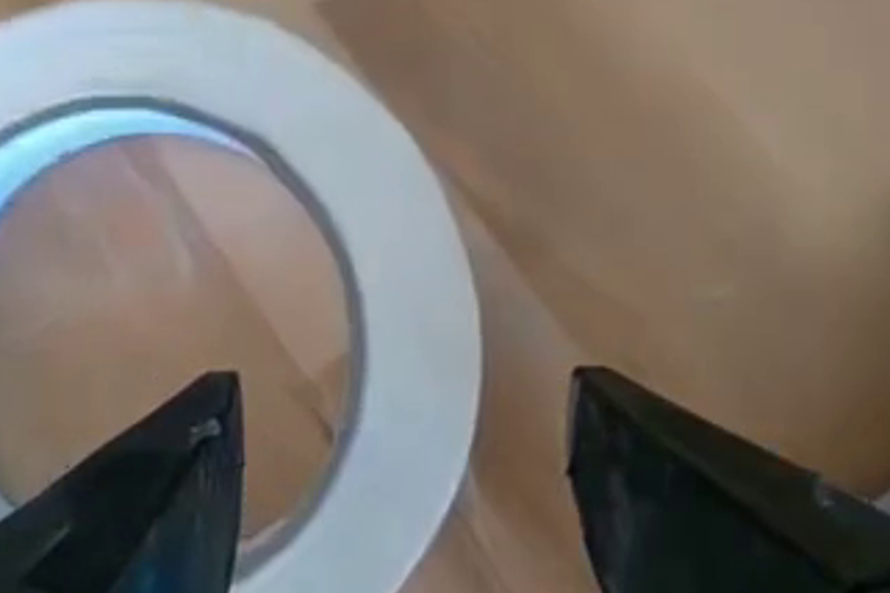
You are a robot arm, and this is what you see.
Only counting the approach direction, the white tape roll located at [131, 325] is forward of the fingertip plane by 54 mm.
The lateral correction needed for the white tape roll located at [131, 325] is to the left.
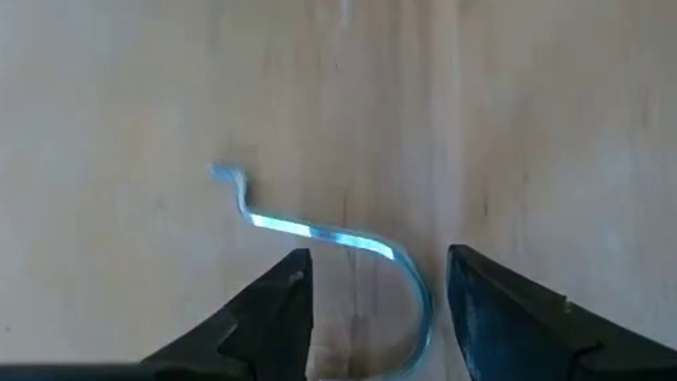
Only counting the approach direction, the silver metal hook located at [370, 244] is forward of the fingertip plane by 6 mm.
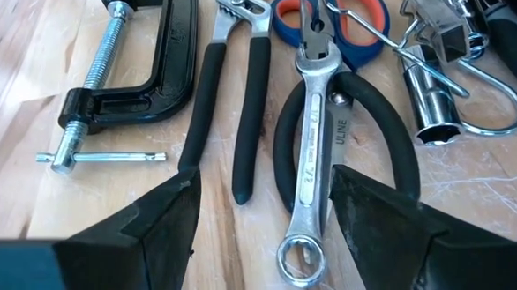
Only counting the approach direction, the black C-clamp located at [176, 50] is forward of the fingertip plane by 115 mm.
